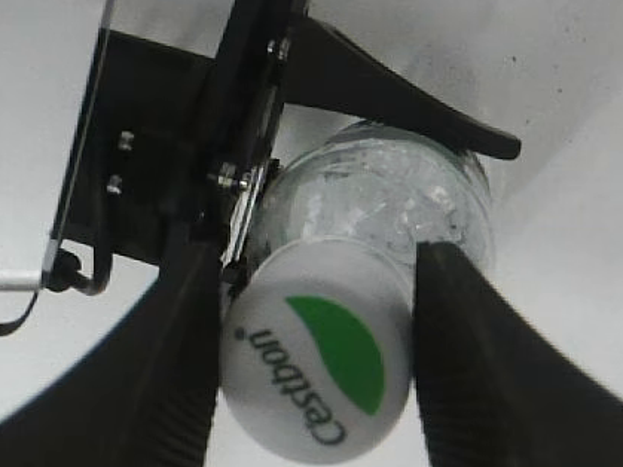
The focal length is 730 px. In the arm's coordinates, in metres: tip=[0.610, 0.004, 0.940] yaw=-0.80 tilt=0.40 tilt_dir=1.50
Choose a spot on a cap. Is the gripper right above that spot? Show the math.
Cap: at (317, 372)
Going straight down, the gripper lands at: (320, 299)
Gap right in the picture: about 0.004 m
Gap up in the picture: about -0.006 m
Picture right, in the arm's axes = (cos(yaw), sin(yaw)) = (cos(-0.80), sin(-0.80)) = (0.697, -0.717)
Picture up, in the arm's axes = (-sin(yaw), cos(yaw)) = (0.717, 0.697)
Move = gap right * picture right + gap up * picture up = 0.004 * (0.697, -0.717) + (-0.006) * (0.717, 0.697) = (-0.002, -0.007) m
Target = tip + move = (0.610, 0.004) + (-0.002, -0.007) = (0.608, -0.003) m
Distance to move = sqrt((-0.002)^2 + (-0.007)^2) = 0.007 m
Lined up (within 0.02 m)? 0.007 < 0.02, so yes
